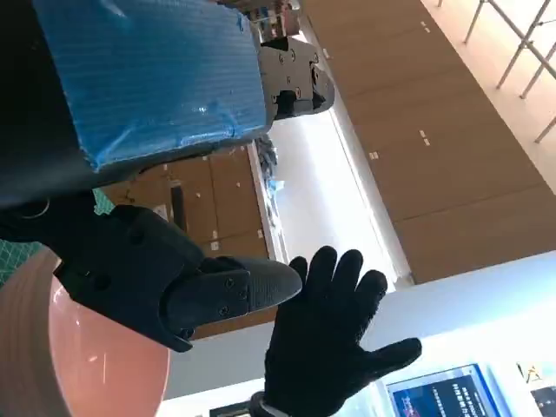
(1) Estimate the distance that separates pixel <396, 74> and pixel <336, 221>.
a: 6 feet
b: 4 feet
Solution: b
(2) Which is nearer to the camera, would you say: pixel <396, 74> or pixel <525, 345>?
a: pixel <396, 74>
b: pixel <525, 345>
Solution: b
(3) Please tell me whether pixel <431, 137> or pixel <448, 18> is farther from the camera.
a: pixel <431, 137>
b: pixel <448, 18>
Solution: b
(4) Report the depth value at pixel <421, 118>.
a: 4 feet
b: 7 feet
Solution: b
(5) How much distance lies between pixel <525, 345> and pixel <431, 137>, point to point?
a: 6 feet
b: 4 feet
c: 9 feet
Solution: b
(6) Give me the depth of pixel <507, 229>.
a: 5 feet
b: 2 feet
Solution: a
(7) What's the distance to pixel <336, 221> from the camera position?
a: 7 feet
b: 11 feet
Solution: a
